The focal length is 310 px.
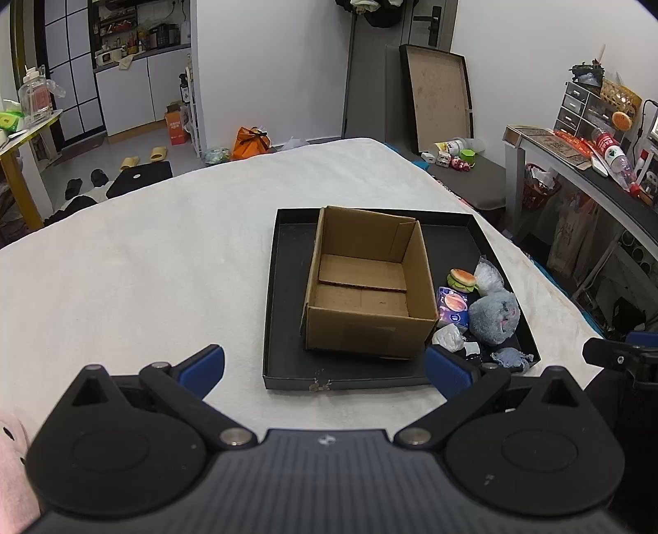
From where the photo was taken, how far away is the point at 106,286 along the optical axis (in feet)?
1.402

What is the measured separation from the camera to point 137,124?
6.448 ft

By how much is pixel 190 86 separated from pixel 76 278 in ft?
4.565

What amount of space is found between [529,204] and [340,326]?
27.77 inches

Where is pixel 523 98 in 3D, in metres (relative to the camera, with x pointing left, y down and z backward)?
(-0.663, -0.584, -0.736)

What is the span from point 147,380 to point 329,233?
39.2cm

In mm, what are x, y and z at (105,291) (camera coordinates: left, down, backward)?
(371, 30, -421)

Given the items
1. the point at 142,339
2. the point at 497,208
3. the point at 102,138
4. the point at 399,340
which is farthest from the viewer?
the point at 102,138

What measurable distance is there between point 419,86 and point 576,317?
82.8 centimetres

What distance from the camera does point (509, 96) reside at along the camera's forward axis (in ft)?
2.569

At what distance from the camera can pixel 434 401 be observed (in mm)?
335

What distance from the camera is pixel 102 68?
4.802ft

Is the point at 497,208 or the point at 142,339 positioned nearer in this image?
the point at 142,339

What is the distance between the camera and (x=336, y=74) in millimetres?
1491

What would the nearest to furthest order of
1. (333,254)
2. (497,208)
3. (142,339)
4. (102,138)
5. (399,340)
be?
1. (399,340)
2. (142,339)
3. (333,254)
4. (497,208)
5. (102,138)

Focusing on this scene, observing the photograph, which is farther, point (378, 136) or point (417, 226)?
point (378, 136)

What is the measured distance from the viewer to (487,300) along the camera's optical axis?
1.252ft

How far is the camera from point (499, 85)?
2.615 feet

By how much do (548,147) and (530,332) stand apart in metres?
0.377

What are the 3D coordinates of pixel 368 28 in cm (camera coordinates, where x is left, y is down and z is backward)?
(-22.8, -128.3, -121.2)

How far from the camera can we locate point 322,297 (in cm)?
42.2

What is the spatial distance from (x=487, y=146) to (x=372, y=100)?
751 millimetres

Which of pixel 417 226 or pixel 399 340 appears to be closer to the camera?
pixel 399 340
